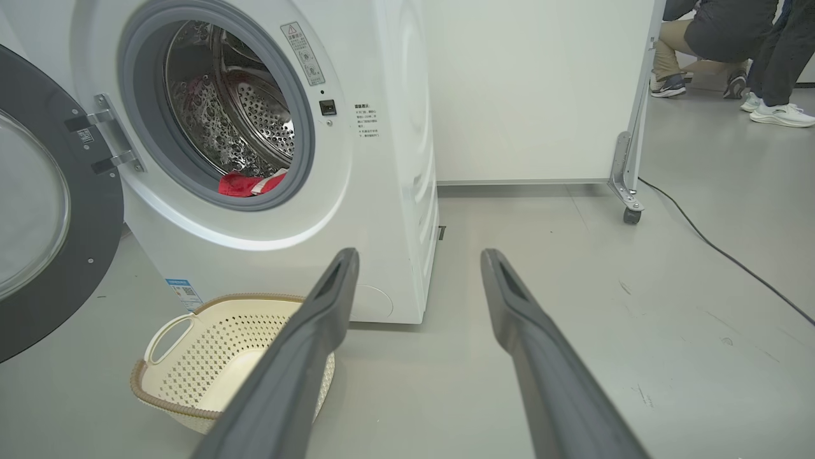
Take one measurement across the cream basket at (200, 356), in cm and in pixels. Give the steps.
Actual span ~ 21.1 cm
Edges: (161, 410), (246, 294)
Apparent span = sqrt((246 - 161)**2 + (410 - 294)**2) = 144 px
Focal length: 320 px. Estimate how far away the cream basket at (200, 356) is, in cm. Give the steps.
Distance from the camera = focal length * actual span / apparent span = 320 * 21.1 / 144 = 46.9 cm
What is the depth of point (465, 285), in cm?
71.2
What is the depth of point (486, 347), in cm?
56.8
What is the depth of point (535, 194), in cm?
104.7
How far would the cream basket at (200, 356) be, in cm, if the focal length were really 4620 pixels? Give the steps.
Distance from the camera = focal length * actual span / apparent span = 4620 * 21.1 / 144 = 677.0 cm
